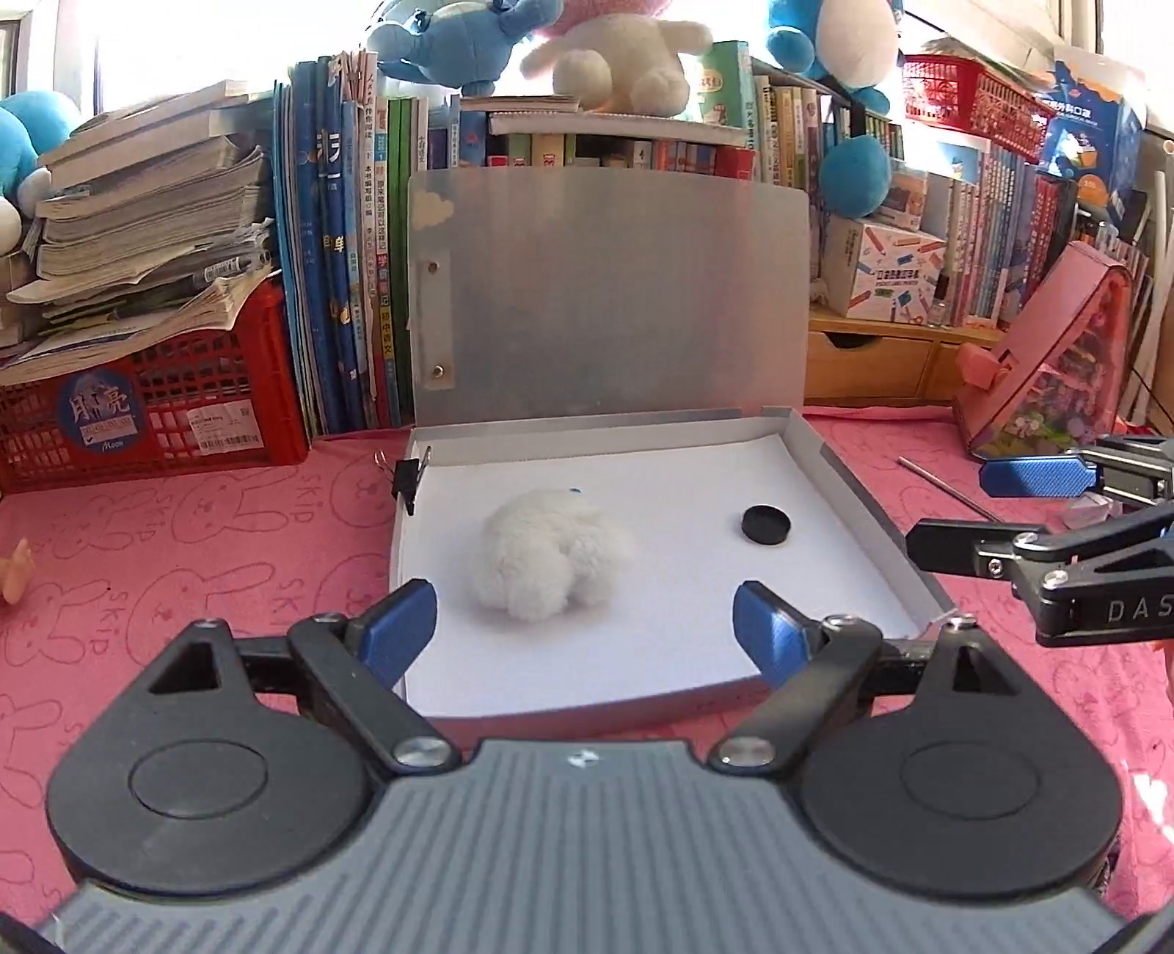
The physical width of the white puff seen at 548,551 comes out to 3.0 inches.
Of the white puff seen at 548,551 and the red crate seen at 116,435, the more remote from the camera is the red crate.
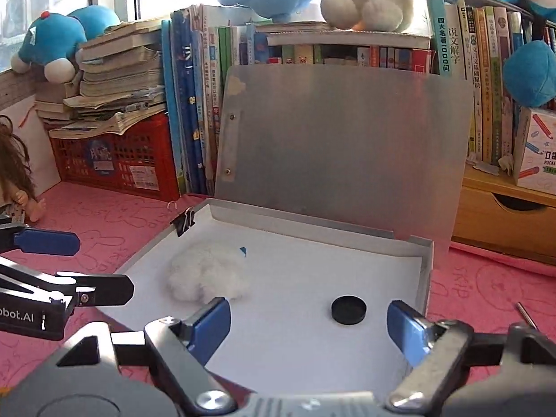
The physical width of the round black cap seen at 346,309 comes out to 1.3 inches.
